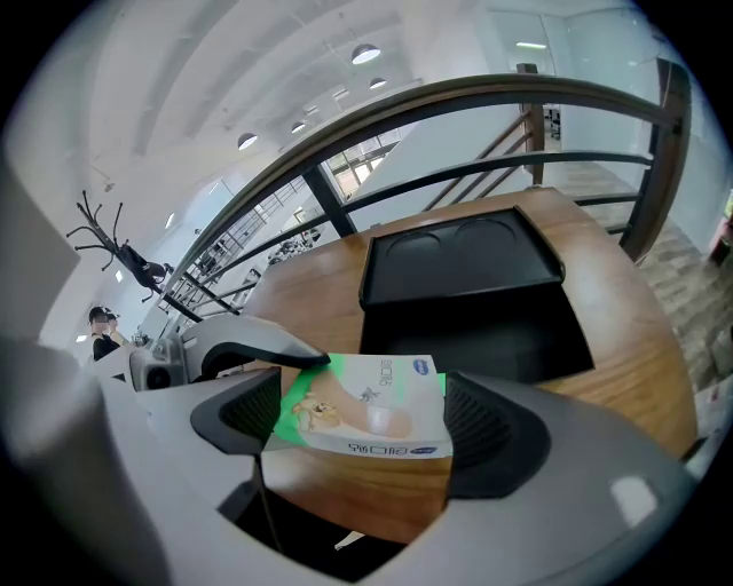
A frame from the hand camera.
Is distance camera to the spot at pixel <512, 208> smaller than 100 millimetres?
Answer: No
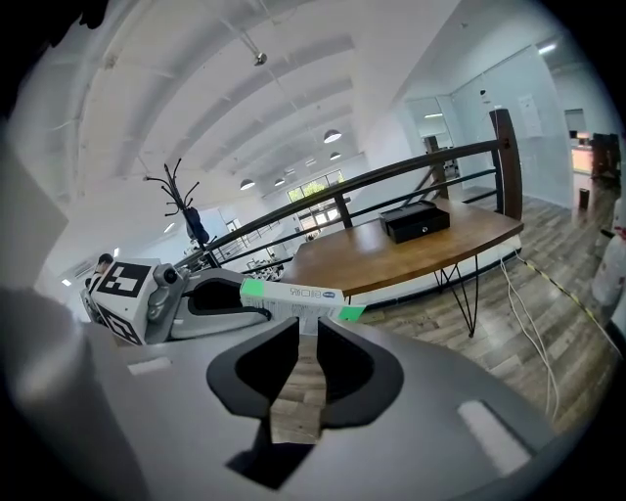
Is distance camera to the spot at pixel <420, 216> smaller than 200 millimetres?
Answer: No
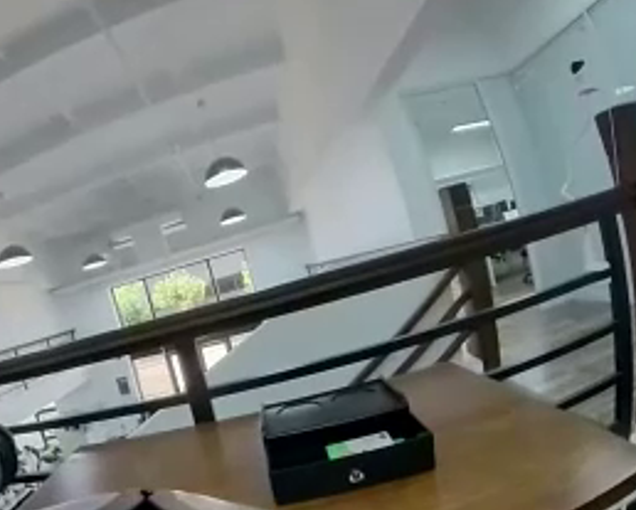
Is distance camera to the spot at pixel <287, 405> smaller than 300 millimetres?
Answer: No
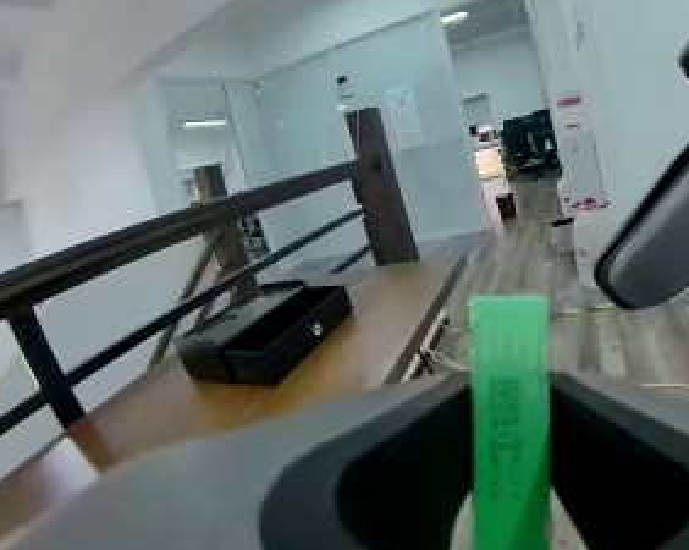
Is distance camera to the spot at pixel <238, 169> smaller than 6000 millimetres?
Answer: Yes
